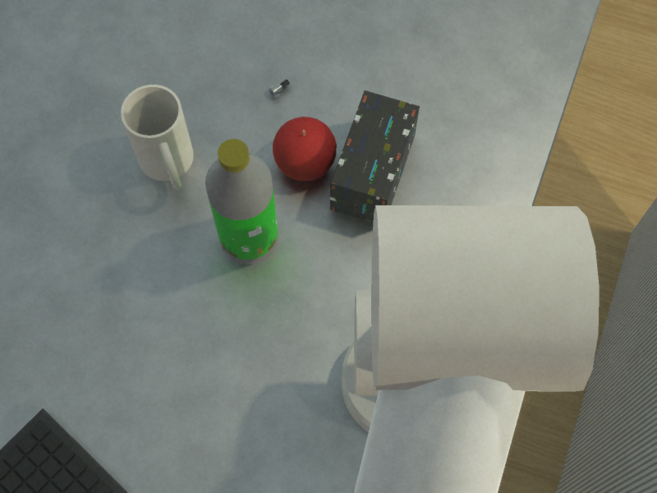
the bottle @ (242, 203) / the box @ (373, 155) distance: 0.19 m
the box @ (373, 155) camera depth: 1.16 m
the bolt @ (277, 88) distance from viewpoint: 1.26 m
spatial distance the mug @ (156, 118) to the bolt @ (277, 88): 0.15 m
the bottle @ (242, 203) vs the mug @ (156, 118) nearer: the bottle
Distance (pixel (170, 119), pixel (302, 172)): 0.17 m
pixel (302, 172) compared to pixel (559, 350), nearer: pixel (559, 350)
